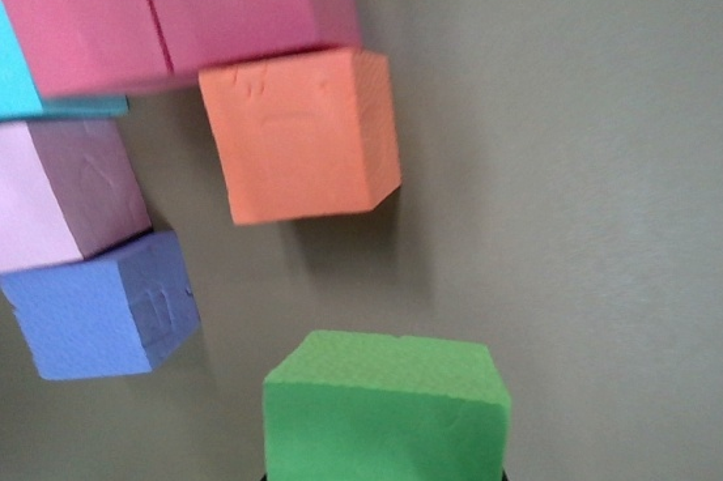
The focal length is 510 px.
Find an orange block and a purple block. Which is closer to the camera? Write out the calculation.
Orange block: at (303, 123), depth: about 19.1 cm
Purple block: at (111, 314), depth: about 23.6 cm
Compare the depths: 19.1 < 23.6
Closer to the camera: orange block
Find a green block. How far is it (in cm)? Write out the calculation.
Pixel: (385, 425)
Edges: (267, 469), (501, 469)
Span in the image = 501 - 267 = 234 px
True span: about 5.7 cm
Distance = focal length * true span / span in the image = 510 * 5.7 / 234 = 12.4 cm
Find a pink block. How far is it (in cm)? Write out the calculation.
Pixel: (71, 199)
Edges: (71, 120), (75, 259)
Span in the image = sqrt((75 - 71)^2 + (259 - 120)^2) = 139 px
True span: about 6.5 cm
Distance = focal length * true span / span in the image = 510 * 6.5 / 139 = 23.8 cm
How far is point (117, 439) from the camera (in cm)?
35.1
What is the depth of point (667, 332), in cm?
26.2
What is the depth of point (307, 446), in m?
0.123
